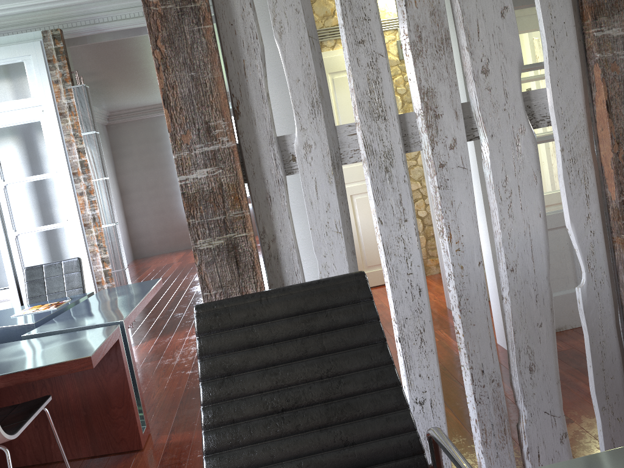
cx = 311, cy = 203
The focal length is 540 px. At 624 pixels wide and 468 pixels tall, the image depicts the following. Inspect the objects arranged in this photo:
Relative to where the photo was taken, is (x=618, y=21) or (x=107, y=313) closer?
(x=618, y=21)

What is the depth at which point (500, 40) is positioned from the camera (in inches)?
63.9

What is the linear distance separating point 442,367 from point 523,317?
5.12 ft

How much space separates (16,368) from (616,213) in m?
2.41

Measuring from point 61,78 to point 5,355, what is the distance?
8.83 feet

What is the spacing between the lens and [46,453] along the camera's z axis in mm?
2832

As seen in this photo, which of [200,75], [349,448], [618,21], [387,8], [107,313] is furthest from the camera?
[387,8]

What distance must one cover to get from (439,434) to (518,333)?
631mm

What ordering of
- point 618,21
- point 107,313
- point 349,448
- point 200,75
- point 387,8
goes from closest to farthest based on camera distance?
point 349,448 → point 200,75 → point 618,21 → point 107,313 → point 387,8

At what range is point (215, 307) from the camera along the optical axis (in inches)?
49.4

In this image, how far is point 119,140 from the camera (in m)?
10.9

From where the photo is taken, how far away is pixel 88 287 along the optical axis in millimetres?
4637

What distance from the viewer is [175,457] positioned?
266 cm

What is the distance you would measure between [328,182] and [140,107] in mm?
10004

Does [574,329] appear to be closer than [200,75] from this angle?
No

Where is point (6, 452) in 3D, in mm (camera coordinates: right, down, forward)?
(-1187, 966, 2097)

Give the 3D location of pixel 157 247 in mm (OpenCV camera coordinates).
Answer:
(-3188, 893, 11135)

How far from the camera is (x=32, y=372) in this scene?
2.30m

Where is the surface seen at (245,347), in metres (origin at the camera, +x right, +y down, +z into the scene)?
(-0.15, 0.33, 1.25)

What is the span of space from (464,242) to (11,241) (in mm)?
4194

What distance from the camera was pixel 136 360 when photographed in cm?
433

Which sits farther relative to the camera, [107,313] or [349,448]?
[107,313]

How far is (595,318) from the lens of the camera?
5.60ft
